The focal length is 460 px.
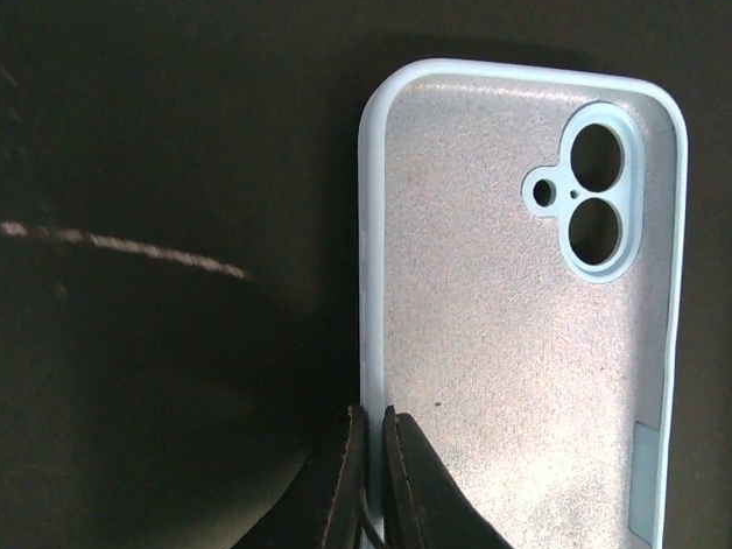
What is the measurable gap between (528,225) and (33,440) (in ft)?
0.36

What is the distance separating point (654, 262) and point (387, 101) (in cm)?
8.5

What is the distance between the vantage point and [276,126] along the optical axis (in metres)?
0.09

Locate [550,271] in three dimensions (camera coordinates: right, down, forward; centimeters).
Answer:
(4.5, -0.1, 11.1)

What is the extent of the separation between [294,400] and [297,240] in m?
0.03

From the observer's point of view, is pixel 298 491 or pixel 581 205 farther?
pixel 581 205

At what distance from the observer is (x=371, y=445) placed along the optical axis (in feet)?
0.30

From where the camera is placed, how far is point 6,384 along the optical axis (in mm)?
81

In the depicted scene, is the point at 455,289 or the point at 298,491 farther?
the point at 455,289

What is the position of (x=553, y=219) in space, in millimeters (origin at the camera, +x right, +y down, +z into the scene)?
(45, -13, 110)

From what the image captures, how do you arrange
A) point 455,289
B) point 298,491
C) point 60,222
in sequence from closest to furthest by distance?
point 298,491 < point 60,222 < point 455,289

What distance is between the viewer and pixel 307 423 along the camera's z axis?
9.9 centimetres

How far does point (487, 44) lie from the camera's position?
10.3 cm

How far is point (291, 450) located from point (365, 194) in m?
0.06

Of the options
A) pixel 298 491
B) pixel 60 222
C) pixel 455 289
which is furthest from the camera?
pixel 455 289

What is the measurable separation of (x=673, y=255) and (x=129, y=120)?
13.3 centimetres

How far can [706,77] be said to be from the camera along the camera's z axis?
0.412 ft

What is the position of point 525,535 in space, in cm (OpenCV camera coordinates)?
(4.1, 6.7, 11.6)

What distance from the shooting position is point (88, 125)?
0.08 metres

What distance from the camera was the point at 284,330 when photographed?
0.10m

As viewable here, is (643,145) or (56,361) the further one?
(643,145)

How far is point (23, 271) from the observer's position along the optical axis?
8.0cm

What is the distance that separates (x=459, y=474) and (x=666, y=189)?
0.09 m
